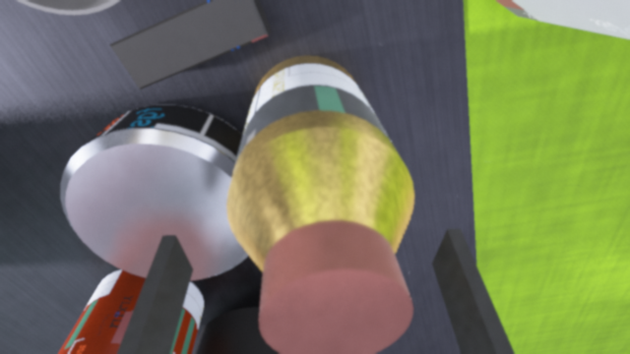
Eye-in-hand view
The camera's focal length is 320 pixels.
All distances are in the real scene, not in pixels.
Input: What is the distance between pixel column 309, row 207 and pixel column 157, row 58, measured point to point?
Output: about 0.09 metres
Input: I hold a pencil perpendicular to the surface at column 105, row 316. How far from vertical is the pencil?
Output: about 90°
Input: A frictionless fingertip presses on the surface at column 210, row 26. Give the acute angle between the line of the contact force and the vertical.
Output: about 0°
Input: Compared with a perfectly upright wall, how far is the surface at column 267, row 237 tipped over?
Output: about 31°
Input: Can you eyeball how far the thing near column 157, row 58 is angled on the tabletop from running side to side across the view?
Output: about 20°
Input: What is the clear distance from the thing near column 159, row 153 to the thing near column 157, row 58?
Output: about 0.01 metres
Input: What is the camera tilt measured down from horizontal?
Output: about 57°
